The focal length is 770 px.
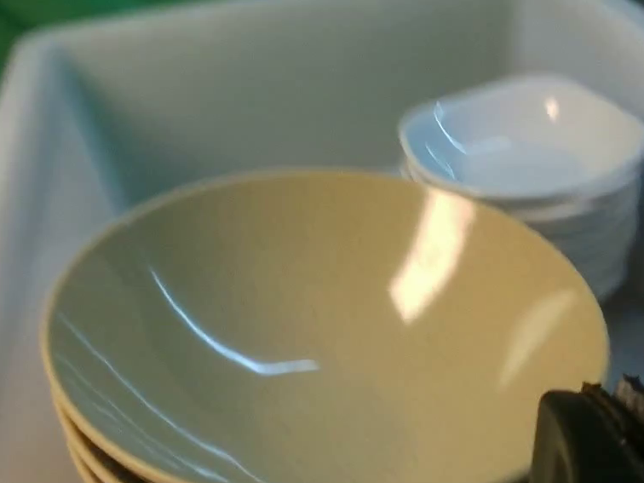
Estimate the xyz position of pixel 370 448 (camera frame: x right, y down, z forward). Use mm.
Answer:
(23, 98, 361)

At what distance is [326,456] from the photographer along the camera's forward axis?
1.175ft

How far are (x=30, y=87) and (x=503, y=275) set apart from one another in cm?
32.9

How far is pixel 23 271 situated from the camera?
36.4 cm

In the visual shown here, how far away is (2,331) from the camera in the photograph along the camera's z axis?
1.057 ft

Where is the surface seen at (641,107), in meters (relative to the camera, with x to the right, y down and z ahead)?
(0.195, -0.082, 0.476)

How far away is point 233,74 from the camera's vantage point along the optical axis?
1.948ft

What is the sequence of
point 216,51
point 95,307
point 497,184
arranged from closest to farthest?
point 95,307 < point 497,184 < point 216,51

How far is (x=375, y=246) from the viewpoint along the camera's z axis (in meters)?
0.41

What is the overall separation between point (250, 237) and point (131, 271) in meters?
0.07

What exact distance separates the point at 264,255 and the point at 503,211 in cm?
12.9

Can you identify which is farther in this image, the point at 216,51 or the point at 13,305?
the point at 216,51

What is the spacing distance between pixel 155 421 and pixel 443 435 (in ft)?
0.43

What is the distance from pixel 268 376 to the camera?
0.39 metres

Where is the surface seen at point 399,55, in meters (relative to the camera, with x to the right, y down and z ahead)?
(0.060, -0.144, 0.600)

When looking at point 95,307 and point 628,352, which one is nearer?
point 95,307

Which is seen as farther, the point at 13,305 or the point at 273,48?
the point at 273,48

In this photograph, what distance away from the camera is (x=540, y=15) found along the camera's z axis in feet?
1.94

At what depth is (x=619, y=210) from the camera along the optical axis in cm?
41.1

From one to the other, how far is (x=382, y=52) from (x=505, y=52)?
0.10m

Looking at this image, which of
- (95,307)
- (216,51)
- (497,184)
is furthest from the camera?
(216,51)

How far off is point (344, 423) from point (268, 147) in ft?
1.00

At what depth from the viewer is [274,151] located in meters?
0.62
